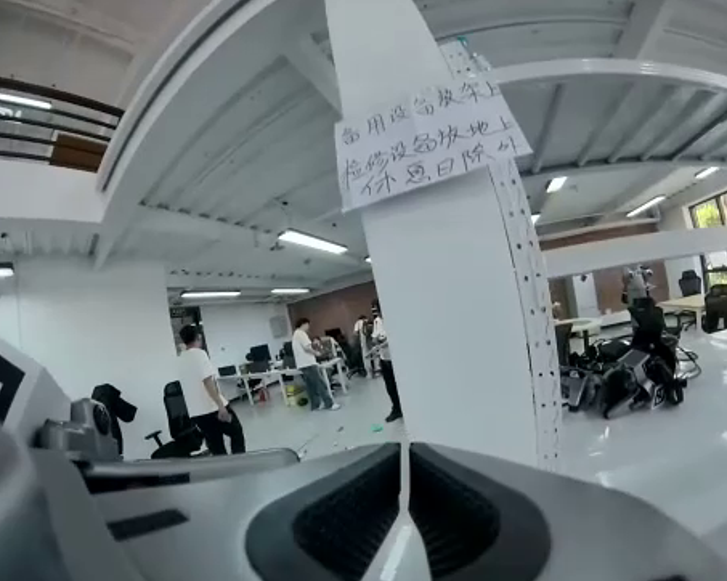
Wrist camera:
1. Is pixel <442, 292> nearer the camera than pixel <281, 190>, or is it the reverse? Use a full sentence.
Comparing pixel <442, 292> with pixel <281, 190>, the nearer to the camera is pixel <442, 292>.
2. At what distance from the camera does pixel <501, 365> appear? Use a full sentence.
The scene depth at pixel <501, 365> is 30.1 cm.
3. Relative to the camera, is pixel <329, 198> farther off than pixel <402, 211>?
Yes.
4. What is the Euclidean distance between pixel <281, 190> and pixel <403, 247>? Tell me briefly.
Straight-line distance, pixel <281, 190> to pixel <403, 247>: 249.5 cm.
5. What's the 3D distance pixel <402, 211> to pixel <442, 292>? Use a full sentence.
Taking depth into account, pixel <402, 211> and pixel <442, 292> are 14.3 cm apart.
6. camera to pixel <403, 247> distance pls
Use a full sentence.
The camera is separated from pixel <403, 247> by 37.1 cm.
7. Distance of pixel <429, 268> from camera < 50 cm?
Yes.
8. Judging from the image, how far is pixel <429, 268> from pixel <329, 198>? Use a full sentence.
The 3D distance between pixel <429, 268> and pixel <329, 198> comes to 276.7 cm.
